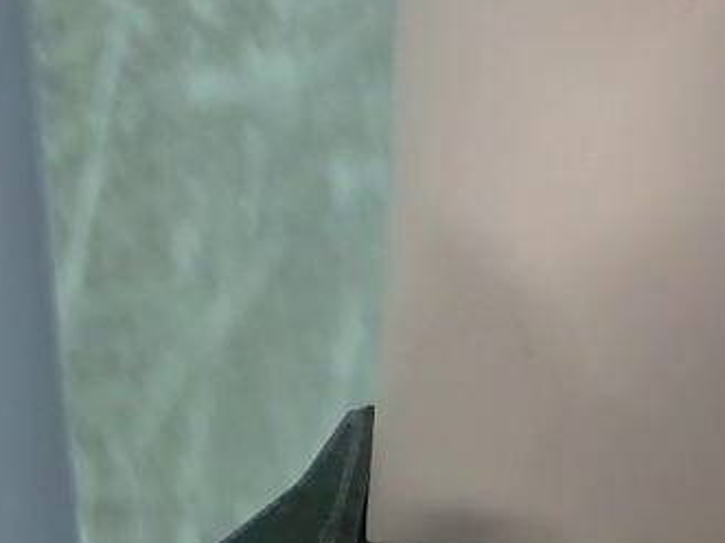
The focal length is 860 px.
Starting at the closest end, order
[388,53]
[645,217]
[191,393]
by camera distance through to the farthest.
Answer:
[645,217], [388,53], [191,393]

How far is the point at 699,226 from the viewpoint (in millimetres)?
102

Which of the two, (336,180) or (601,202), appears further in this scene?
(336,180)

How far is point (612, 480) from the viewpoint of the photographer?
0.342 ft

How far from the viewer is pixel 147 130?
32.2 centimetres

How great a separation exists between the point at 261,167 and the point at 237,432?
0.297 ft

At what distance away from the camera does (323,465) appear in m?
0.12

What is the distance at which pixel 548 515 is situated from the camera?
0.11 metres

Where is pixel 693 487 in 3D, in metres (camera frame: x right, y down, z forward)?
(0.041, 0.027, 0.103)

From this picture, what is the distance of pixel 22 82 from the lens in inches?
14.67

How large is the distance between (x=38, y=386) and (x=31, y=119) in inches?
4.35

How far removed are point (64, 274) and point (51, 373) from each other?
0.05 m

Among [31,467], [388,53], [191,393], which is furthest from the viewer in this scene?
[31,467]

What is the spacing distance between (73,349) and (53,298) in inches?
1.15

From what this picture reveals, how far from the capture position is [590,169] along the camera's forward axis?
104mm

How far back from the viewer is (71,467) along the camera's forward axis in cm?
33.6

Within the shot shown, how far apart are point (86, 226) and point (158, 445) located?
8.9cm

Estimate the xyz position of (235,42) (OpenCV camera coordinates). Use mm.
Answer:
(-43, -78, 304)

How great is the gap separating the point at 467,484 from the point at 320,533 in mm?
28

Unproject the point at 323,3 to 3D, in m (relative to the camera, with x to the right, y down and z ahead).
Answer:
(-0.012, -0.087, 0.287)

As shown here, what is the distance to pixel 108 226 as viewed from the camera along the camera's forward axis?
329 millimetres

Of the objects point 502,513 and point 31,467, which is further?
point 31,467
